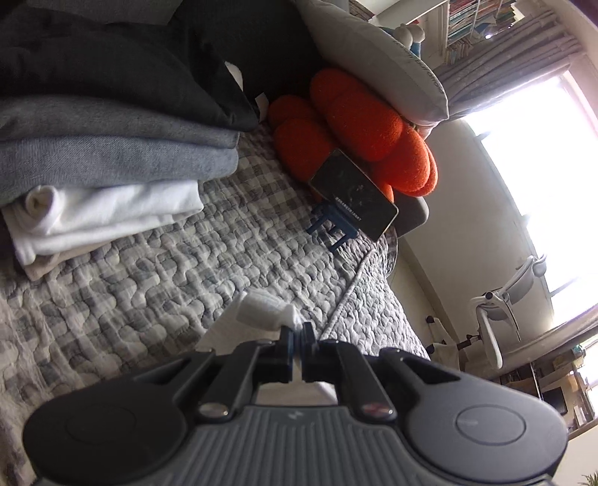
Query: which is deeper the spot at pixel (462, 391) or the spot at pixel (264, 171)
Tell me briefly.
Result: The spot at pixel (264, 171) is more distant.
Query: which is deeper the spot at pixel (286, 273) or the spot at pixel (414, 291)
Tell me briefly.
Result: The spot at pixel (414, 291) is more distant.
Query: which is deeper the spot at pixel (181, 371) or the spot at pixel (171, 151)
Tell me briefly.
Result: The spot at pixel (171, 151) is more distant.
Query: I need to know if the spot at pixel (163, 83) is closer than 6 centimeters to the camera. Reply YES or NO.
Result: NO
